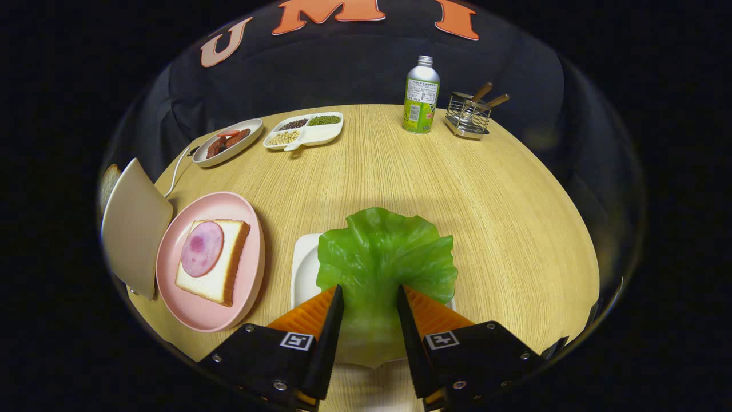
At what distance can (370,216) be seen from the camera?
6.87 inches

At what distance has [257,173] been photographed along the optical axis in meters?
0.277

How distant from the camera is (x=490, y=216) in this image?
221 millimetres

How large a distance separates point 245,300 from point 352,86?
0.687 m

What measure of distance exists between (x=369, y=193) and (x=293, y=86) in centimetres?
60.2

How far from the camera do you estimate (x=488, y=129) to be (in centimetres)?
41.2

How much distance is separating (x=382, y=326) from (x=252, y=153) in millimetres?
411

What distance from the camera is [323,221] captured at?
214mm

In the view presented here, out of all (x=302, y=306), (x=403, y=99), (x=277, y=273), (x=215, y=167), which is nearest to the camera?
(x=302, y=306)

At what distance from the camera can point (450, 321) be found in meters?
0.084

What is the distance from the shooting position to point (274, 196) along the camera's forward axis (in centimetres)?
24.1

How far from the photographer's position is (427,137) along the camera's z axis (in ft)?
1.156

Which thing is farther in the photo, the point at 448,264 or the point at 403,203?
the point at 403,203

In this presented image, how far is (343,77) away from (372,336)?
71.8 centimetres

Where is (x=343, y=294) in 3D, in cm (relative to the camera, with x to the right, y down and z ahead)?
(-2.2, 7.7, 14.1)

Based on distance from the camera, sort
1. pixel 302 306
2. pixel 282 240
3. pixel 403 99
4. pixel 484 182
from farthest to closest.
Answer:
pixel 403 99 → pixel 484 182 → pixel 282 240 → pixel 302 306

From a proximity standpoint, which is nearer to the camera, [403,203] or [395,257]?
[395,257]

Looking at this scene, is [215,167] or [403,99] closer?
[215,167]

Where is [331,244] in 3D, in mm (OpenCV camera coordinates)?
(-35, 31, 162)

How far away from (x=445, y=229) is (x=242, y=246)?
237 millimetres

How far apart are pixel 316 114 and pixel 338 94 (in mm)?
220

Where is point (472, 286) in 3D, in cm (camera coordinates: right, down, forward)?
(10.4, 8.6, 15.8)

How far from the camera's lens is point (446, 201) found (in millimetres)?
237
